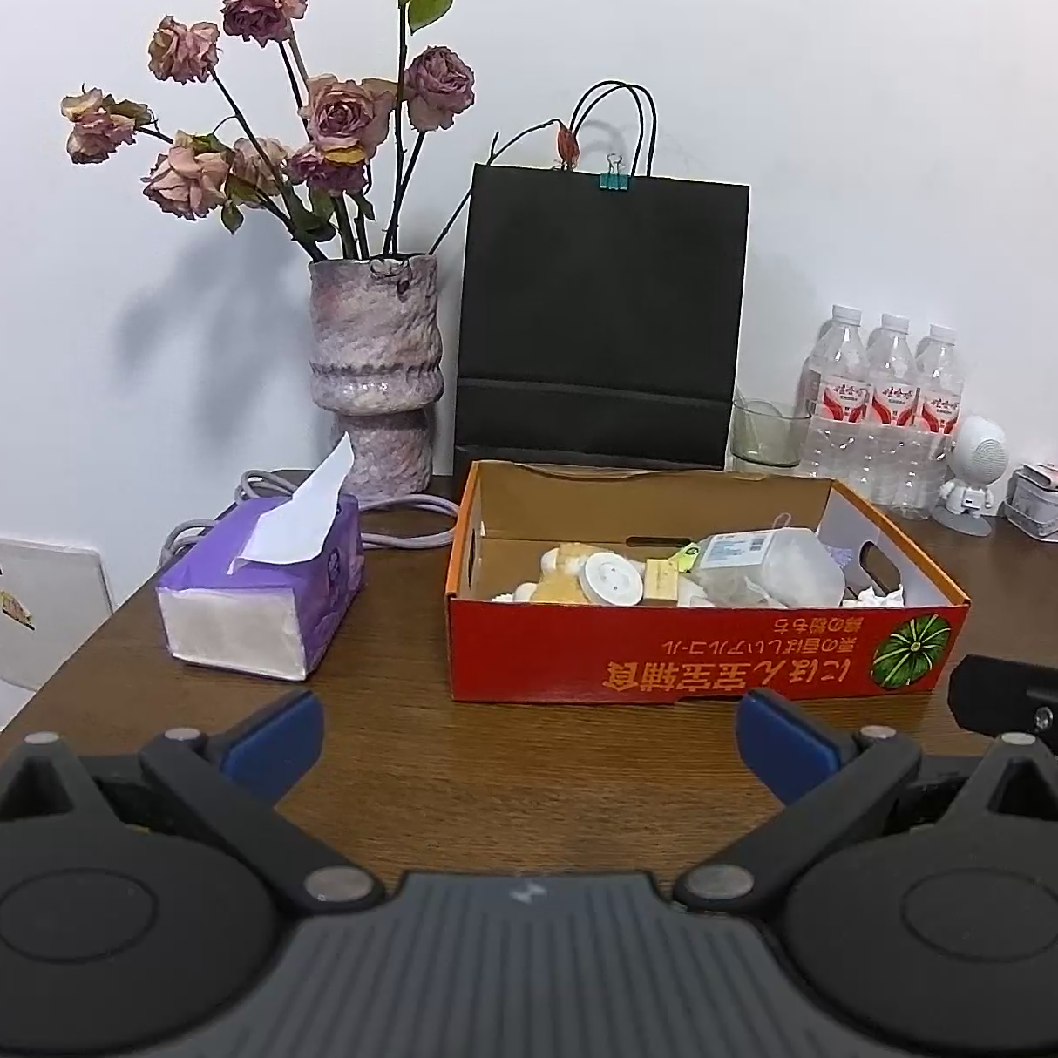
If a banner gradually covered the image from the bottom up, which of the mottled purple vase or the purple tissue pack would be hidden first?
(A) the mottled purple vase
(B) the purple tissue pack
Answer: B
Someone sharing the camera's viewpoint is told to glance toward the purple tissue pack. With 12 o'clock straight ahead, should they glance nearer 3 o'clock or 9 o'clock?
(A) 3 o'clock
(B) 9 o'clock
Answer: B
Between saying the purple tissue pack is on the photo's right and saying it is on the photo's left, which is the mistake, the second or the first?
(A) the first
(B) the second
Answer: A
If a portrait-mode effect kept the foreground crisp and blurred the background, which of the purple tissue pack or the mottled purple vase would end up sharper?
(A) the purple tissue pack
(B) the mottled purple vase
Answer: A
